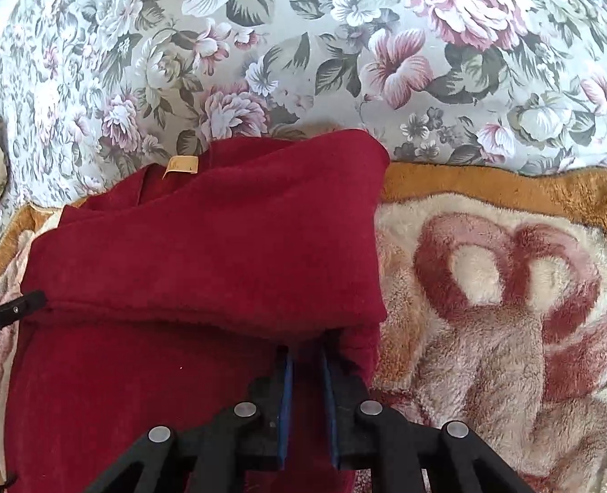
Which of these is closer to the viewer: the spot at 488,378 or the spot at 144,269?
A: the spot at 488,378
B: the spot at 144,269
A: the spot at 488,378
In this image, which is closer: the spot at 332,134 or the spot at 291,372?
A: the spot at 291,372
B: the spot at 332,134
A: the spot at 291,372
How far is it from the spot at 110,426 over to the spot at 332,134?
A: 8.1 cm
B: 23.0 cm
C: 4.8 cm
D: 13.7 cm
B: 23.0 cm
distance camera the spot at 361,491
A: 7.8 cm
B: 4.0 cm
A: 7.8 cm
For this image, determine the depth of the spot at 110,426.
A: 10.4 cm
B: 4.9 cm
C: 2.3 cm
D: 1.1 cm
A: 10.4 cm
